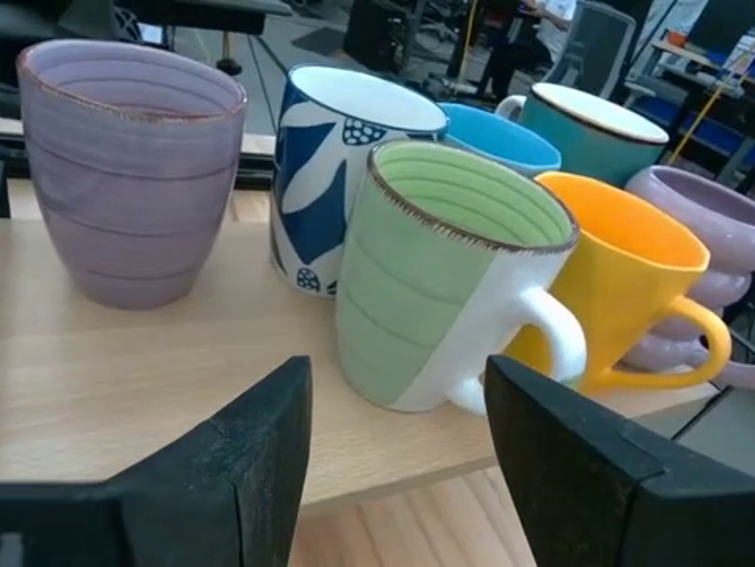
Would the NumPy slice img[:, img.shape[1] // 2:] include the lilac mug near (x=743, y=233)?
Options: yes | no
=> yes
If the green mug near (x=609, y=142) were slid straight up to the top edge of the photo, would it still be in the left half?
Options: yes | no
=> no
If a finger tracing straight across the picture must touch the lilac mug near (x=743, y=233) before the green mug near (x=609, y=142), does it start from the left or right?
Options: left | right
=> right
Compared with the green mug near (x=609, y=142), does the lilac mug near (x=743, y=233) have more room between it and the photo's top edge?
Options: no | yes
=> yes
